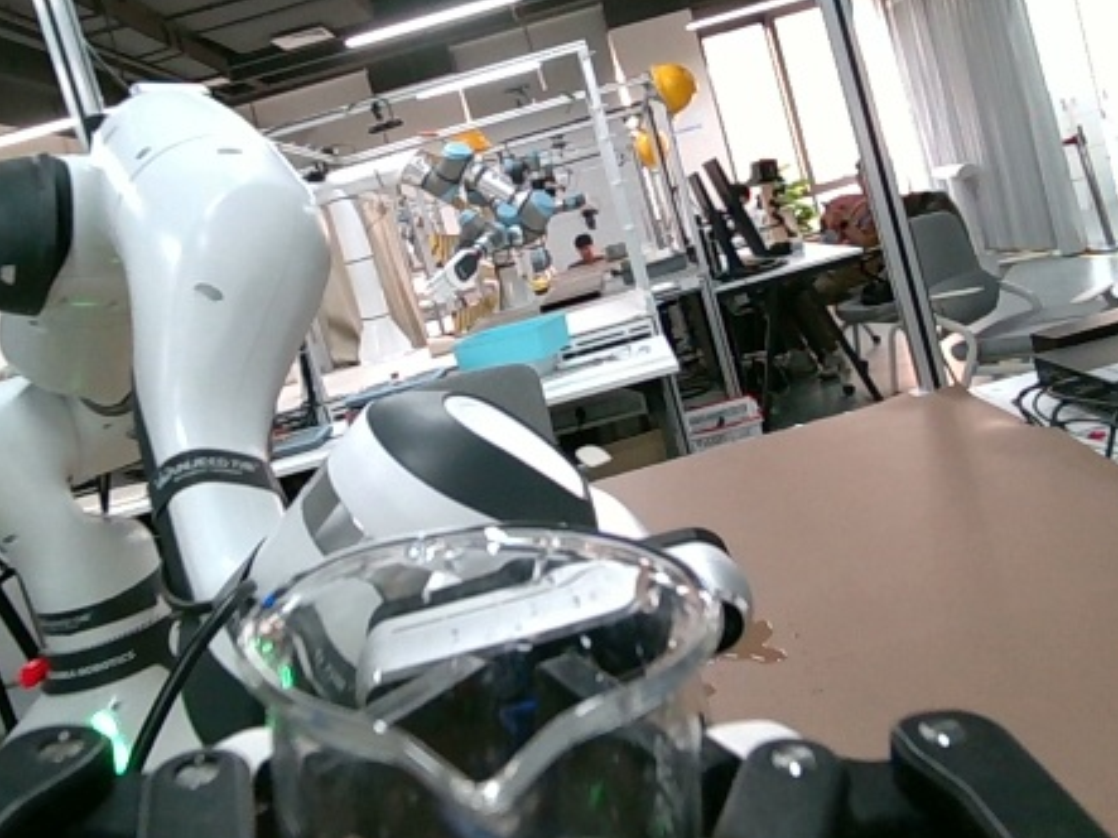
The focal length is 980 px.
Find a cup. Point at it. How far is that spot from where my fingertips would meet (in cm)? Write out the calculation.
Where the fingertips would meet: pixel (527, 664), depth ~ 16.4 cm
Cup: pixel (480, 695), depth ~ 11.9 cm
Forward = object depth - fingertip depth = 11.9 - 16.4 = -4.5 cm
Right of the fingertips ~ -0.3 cm
Down from the fingertips ~ -1.2 cm
Total distance = sqrt(forward**2 + right**2 + down**2) = sqrt((-4.5)**2 + (-0.3)**2 + (-1.2)**2) = 4.7 cm
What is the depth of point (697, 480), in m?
1.393
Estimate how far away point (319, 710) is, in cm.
10.4
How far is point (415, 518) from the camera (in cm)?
35.4
